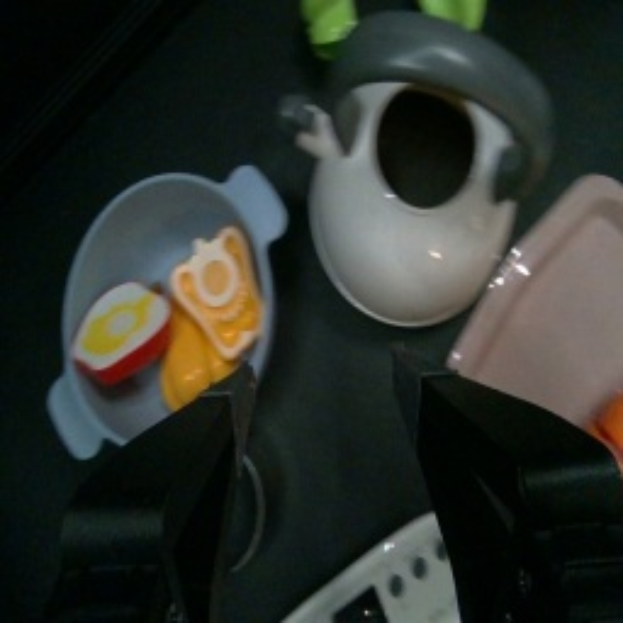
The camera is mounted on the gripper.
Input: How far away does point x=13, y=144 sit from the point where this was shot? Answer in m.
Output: About 0.278 meters.
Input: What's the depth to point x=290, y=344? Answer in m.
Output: About 0.243 meters.
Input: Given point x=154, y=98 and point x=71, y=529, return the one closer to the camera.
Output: Point x=71, y=529.
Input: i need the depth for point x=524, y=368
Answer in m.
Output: About 0.226 meters.
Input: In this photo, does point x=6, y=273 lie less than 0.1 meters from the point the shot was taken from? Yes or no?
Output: No.
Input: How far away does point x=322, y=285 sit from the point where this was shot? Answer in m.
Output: About 0.246 meters.
